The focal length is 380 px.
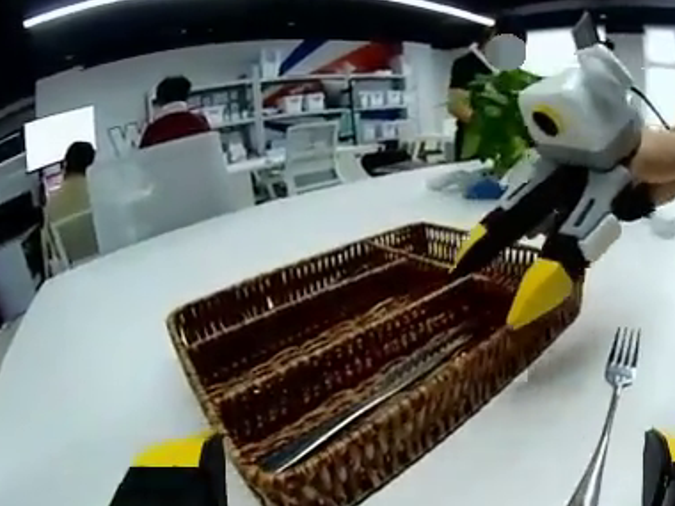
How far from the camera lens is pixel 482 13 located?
386.2cm

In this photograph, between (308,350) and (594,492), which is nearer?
(594,492)

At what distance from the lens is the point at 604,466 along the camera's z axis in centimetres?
15.4

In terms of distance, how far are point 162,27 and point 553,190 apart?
434.6 centimetres

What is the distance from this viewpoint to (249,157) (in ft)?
13.454

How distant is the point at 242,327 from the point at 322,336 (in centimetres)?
7.9

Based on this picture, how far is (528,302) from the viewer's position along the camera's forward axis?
210 millimetres

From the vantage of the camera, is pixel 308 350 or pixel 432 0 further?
pixel 432 0

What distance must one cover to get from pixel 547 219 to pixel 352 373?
197mm

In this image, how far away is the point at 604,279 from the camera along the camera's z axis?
37.3 cm

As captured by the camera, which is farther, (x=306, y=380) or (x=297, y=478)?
(x=306, y=380)

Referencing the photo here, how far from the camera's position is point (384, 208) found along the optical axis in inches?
32.61

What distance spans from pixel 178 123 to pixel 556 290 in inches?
81.05

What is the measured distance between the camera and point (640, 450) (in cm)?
15.4

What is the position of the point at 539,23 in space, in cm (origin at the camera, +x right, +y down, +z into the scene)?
(246.5, -317.1, 382.4)

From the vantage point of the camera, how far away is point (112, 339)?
418mm

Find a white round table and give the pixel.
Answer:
[84, 375]

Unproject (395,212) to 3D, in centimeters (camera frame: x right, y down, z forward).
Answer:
(12.1, -8.7, 79.1)
